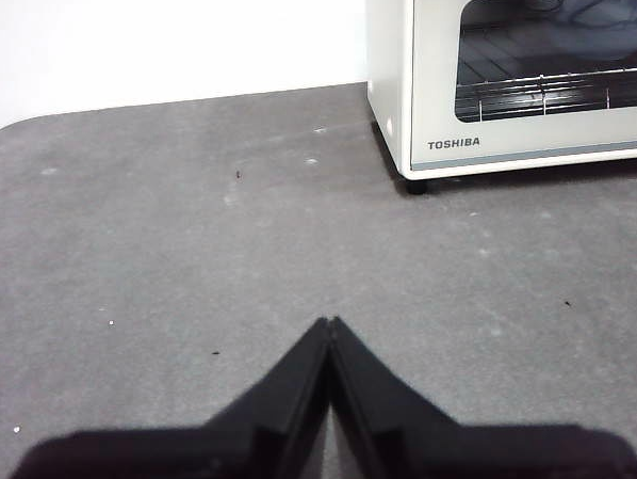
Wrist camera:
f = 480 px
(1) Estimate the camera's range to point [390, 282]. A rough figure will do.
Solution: Roughly 33 centimeters from the viewpoint.
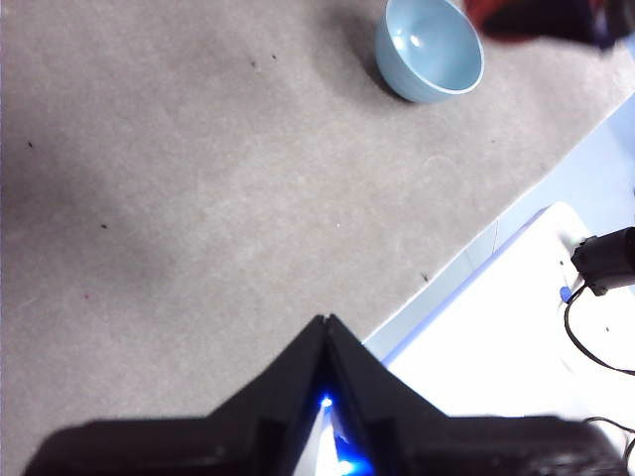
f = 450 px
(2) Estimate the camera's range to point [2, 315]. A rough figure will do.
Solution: Roughly 27 centimeters from the viewpoint.
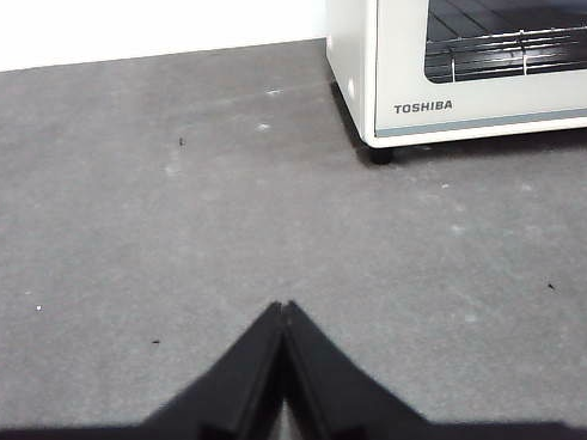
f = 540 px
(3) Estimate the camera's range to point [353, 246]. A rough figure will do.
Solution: Roughly 34 centimeters from the viewpoint.
